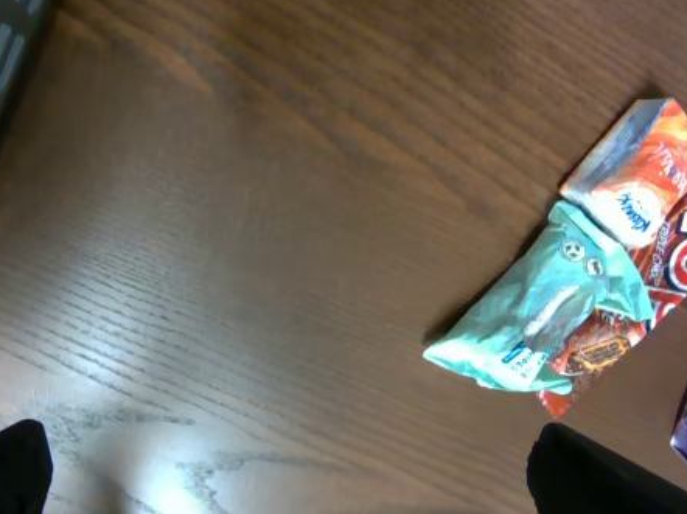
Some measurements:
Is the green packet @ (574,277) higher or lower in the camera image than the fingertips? Higher.
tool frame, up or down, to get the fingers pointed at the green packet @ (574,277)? Down.
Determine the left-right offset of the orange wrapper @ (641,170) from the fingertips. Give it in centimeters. 19.9 centimetres right.
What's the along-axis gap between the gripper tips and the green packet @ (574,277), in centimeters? 18.1 centimetres.
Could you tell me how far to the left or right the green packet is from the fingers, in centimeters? 16.2 centimetres right.
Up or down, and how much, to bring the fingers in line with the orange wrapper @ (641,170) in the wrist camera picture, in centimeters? 0.1 centimetres up.
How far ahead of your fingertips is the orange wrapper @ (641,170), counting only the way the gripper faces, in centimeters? 20.6 centimetres.
